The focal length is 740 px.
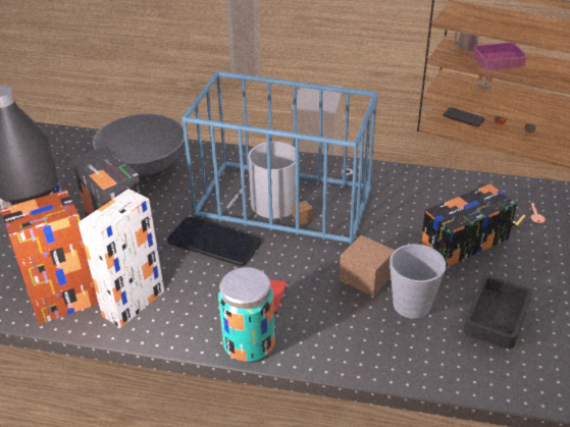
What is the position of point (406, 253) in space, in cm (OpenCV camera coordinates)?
(17.9, 5.9, 108.1)

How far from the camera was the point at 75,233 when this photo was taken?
1022 mm

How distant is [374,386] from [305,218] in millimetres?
356

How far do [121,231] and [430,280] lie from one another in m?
0.428

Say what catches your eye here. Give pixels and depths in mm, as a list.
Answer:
- cup (415,267): 1095 mm
- box (366,265): 1091 mm

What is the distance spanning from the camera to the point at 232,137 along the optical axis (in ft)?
9.630

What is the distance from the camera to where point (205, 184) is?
4.235 feet

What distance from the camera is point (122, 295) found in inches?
41.34

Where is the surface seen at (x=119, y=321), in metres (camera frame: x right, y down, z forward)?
(-0.238, 0.156, 1.067)

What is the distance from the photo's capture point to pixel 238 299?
0.951m

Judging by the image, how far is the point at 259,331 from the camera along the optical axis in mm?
984

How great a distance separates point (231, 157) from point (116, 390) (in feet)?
2.909

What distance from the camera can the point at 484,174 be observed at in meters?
1.355

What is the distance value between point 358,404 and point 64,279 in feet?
3.575

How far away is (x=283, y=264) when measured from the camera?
1175mm
